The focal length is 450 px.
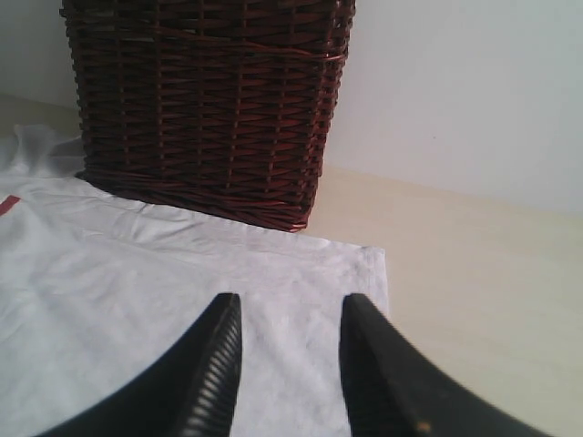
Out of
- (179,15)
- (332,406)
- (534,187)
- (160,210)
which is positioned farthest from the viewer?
(534,187)

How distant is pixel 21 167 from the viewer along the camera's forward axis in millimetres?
572

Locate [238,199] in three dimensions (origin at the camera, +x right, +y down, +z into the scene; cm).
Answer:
(-6.1, -0.2, 52.6)

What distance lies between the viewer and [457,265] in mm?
523

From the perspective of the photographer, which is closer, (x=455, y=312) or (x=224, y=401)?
(x=224, y=401)

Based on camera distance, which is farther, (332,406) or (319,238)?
(319,238)

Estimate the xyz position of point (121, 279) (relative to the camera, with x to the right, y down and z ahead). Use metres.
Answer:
(-0.155, 0.072, 0.416)

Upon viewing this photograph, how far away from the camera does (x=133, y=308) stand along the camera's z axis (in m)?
0.387

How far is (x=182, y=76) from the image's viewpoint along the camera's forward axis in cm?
46.0

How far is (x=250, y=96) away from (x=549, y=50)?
0.389m

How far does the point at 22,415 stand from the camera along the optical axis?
289 millimetres

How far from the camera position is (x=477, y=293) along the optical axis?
1.580ft

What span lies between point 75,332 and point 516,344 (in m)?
0.385

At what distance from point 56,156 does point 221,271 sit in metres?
0.333

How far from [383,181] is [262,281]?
326 mm

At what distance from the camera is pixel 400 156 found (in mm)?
682

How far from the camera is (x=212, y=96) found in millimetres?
467

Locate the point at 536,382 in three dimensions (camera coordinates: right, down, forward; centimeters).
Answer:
(20.8, 15.4, 38.3)

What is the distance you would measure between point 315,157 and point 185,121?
0.484ft

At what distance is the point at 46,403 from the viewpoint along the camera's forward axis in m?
0.299

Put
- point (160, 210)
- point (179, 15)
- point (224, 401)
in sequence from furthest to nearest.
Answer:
1. point (160, 210)
2. point (179, 15)
3. point (224, 401)

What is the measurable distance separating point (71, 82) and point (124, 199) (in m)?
0.320

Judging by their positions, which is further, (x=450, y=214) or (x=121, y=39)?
(x=450, y=214)
